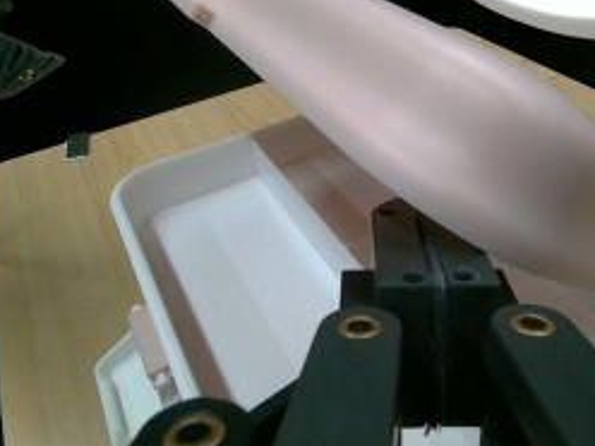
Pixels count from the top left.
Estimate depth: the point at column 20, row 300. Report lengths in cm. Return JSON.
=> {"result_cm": 41.0}
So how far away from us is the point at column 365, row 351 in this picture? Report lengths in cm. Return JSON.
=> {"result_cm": 6.5}
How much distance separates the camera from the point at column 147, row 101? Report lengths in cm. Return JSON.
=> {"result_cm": 108.6}
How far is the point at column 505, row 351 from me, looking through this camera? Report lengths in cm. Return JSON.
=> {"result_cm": 6.3}
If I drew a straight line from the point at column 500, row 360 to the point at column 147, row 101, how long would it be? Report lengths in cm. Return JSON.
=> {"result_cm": 110.2}
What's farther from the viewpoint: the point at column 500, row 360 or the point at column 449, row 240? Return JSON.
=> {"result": "point at column 449, row 240"}
